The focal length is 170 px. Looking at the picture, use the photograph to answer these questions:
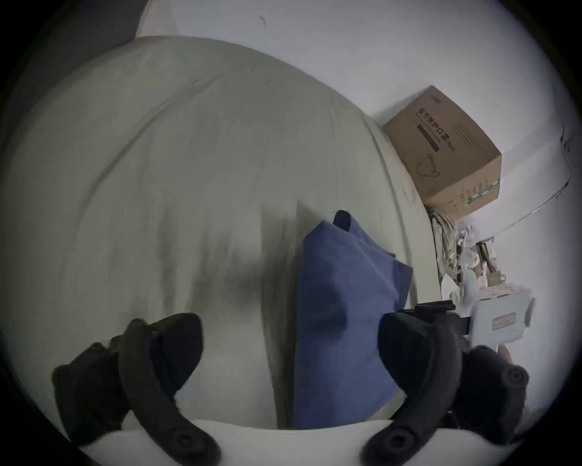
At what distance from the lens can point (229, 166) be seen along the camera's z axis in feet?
0.526

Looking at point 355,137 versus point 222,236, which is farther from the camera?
point 355,137

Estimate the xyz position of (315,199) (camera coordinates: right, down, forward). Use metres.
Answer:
(0.030, -0.042, 0.208)

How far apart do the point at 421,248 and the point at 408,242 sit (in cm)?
11.1

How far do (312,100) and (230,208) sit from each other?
43.2cm

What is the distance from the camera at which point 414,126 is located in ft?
2.252

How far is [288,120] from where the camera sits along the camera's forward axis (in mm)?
260

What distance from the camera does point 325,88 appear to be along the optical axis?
0.572 meters

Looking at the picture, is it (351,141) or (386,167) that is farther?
(386,167)

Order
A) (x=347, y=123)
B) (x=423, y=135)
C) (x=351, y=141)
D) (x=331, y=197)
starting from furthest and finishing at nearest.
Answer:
(x=423, y=135)
(x=347, y=123)
(x=351, y=141)
(x=331, y=197)

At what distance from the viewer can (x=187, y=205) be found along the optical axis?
4.89 inches

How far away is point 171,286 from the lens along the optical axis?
0.097 m

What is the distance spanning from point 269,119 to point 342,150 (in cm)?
16.3

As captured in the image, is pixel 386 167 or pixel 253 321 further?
pixel 386 167

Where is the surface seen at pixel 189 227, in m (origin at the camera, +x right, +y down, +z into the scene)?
(-0.079, -0.005, 0.119)

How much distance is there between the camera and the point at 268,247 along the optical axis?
0.149m

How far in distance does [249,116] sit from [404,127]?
100.7 centimetres

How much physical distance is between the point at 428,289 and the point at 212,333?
1.569 feet

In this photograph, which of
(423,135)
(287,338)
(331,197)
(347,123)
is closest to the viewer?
(287,338)

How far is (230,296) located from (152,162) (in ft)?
0.459

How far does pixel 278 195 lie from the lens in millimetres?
179

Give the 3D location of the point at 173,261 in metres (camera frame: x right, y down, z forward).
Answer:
(-0.085, 0.020, 0.104)

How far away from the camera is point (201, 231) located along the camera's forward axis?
12.4cm
